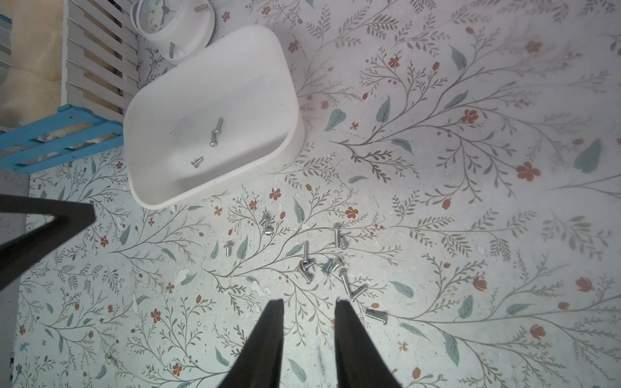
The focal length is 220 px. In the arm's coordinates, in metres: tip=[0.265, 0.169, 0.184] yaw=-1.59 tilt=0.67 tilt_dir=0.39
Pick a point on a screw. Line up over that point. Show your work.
Screw: pixel (380, 316)
Spot straight below the gripper: (353, 257)
Gap right in the picture ≈ 0.028 m
Gap up in the picture ≈ -0.056 m
Picture right, in the arm's axes = (cos(yaw), sin(yaw)) = (cos(-1.59), sin(-1.59)) = (-0.019, -1.000)
Picture up, in the arm's axes = (-sin(yaw), cos(yaw)) = (1.000, -0.019)
Move = gap right × picture right + gap up × picture up = 0.028 × (-0.019, -1.000) + (-0.056) × (1.000, -0.019) = (-0.057, -0.027) m
Goal = tip + move = (0.265, 0.169) + (-0.057, -0.027) = (0.208, 0.142) m
Length of the move = √((-0.057)² + (-0.027)²) = 0.063 m
Lined up before moving (within 0.02 m)? 0.063 ≥ 0.02, so no
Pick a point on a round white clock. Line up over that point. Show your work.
Round white clock: pixel (175, 25)
Spot straight below the gripper: (353, 257)
Gap right in the picture ≈ -0.240 m
Gap up in the picture ≈ 0.303 m
Picture right, in the arm's axes = (cos(yaw), sin(yaw)) = (cos(-1.59), sin(-1.59)) = (-0.019, -1.000)
Picture up, in the arm's axes = (-sin(yaw), cos(yaw)) = (1.000, -0.019)
Move = gap right × picture right + gap up × picture up = -0.240 × (-0.019, -1.000) + 0.303 × (1.000, -0.019) = (0.308, 0.234) m
Goal = tip + move = (0.265, 0.169) + (0.308, 0.234) = (0.573, 0.403) m
Length of the move = √(0.308² + 0.234²) = 0.387 m
Lined up before moving (within 0.02 m)? 0.387 ≥ 0.02, so no
